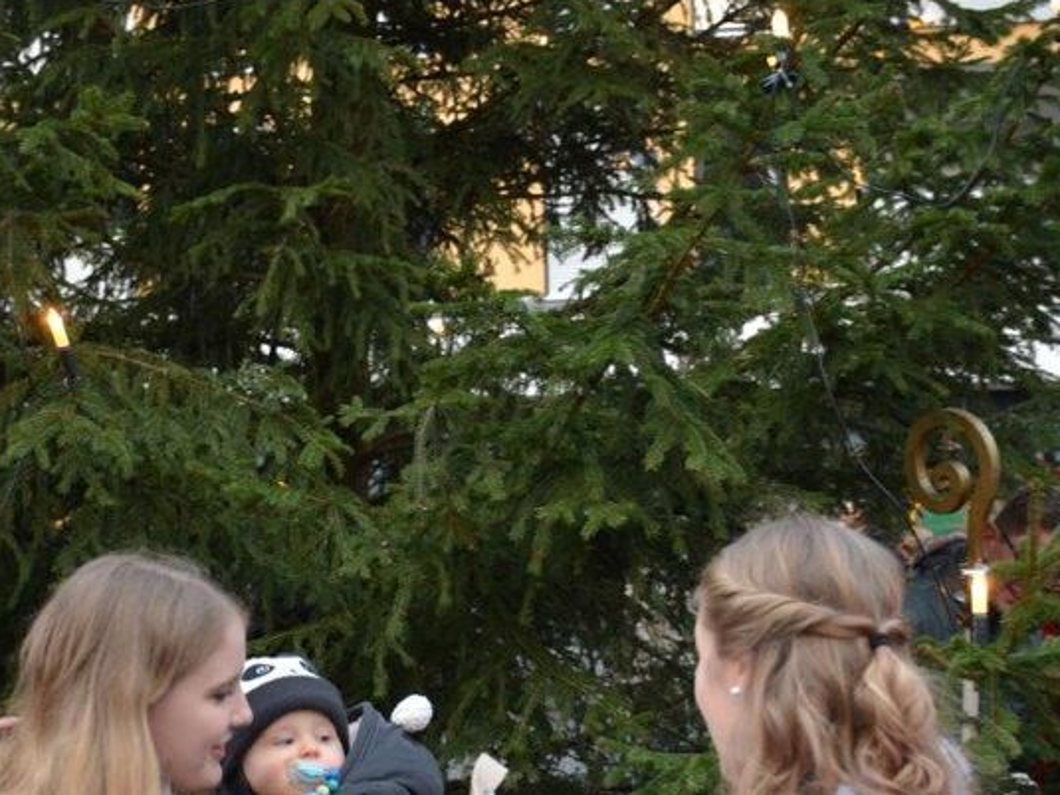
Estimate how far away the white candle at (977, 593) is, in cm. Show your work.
Edges: (975, 564), (980, 616)
Actual size ≈ 11.0 cm
Size in pixels = √((980 - 975)² + (616 - 564)²) = 52 px
Focal length ≈ 1660 px
Depth = focal length · actual size / size in pixels = 1660 · 11.0 / 52 = 351.2 cm
